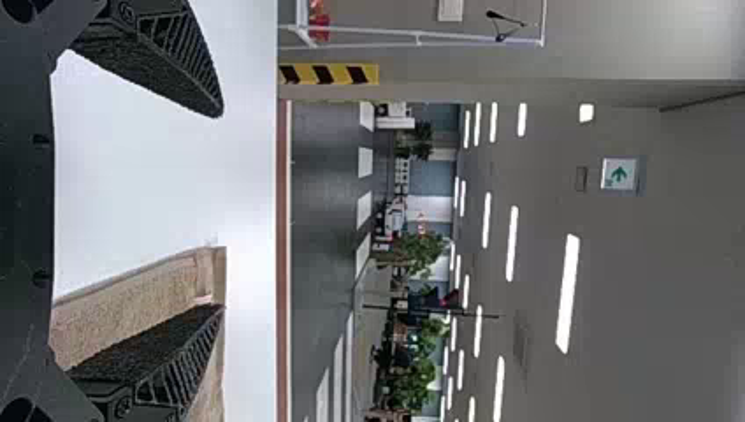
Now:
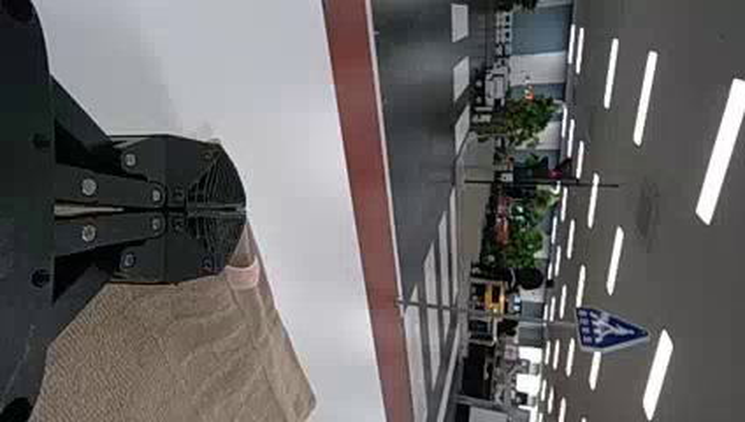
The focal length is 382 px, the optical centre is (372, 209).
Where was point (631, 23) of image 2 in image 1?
[501, 182]
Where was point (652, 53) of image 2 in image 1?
[514, 207]
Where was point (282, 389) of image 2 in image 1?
out of view
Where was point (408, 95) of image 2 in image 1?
[316, 219]
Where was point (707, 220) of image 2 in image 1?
[564, 351]
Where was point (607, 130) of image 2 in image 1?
[486, 267]
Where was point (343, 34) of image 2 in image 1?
hidden
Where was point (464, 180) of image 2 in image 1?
[362, 304]
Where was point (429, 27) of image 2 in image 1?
[339, 162]
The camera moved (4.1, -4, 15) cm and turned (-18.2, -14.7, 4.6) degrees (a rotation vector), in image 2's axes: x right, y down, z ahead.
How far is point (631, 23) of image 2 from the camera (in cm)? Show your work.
Match in image 1: (501, 182)
Lens distortion: small
With the camera's turn undone = (501, 182) rotated by (18.2, 14.7, -4.6) degrees = (634, 21)
Shift in x = 634 - 631 = 3 px, too small to triangulate
Estimated depth ≈ 613.6 cm
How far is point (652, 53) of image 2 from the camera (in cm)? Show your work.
Match in image 1: (514, 207)
Lens distortion: small
With the camera's turn undone = (514, 207) rotated by (18.2, 14.7, -4.6) degrees = (649, 51)
Shift in x = 649 - 652 = -3 px, too small to triangulate
Estimated depth ≈ 501.9 cm
